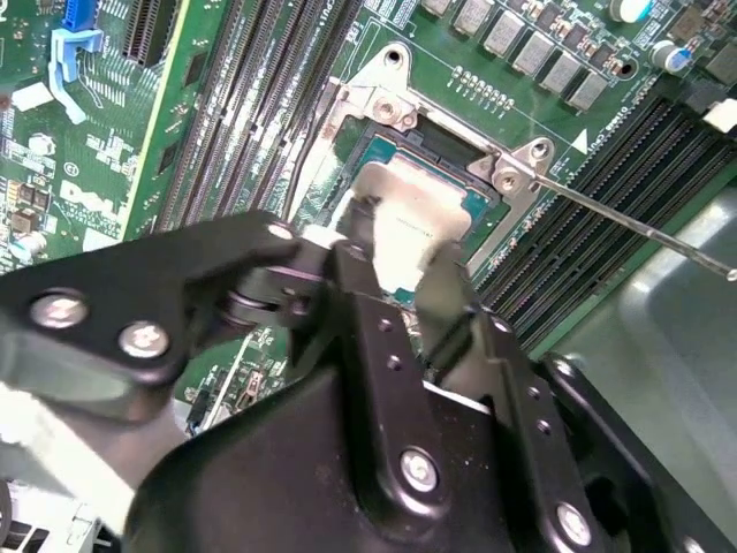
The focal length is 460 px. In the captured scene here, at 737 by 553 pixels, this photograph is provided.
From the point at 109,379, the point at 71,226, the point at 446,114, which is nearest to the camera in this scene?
the point at 109,379

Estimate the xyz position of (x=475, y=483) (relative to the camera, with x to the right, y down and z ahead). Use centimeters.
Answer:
(1.8, 3.5, 7.6)

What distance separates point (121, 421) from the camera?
0.06 m

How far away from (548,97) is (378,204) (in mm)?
63

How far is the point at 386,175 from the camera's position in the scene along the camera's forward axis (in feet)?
0.49

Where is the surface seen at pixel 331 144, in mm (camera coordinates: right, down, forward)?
(-12, -43, 151)

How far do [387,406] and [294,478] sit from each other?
18 millimetres

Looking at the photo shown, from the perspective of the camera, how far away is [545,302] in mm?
182

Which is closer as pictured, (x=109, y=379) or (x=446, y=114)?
(x=109, y=379)

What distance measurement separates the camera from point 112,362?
61 mm

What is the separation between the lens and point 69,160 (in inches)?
6.31

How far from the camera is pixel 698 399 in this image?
13.7cm

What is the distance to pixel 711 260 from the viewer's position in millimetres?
92

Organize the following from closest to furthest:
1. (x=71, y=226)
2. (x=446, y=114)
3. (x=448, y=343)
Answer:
(x=448, y=343)
(x=446, y=114)
(x=71, y=226)

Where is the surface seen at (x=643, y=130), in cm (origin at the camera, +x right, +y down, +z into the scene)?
(8.6, -4.5, 14.1)

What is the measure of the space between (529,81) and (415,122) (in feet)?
0.12

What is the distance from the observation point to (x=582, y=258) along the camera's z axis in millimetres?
168

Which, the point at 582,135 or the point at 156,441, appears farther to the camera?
the point at 582,135

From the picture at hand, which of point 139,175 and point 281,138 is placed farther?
point 281,138

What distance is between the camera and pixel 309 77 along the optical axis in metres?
0.14

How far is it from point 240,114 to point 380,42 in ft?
0.16

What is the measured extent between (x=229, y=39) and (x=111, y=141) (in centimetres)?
5.7
